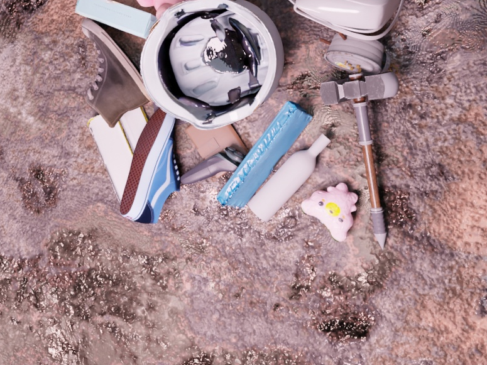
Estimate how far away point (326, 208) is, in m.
1.039
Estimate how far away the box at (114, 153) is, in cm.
120.6
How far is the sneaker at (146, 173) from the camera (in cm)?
115.6
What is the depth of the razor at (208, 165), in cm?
113.4
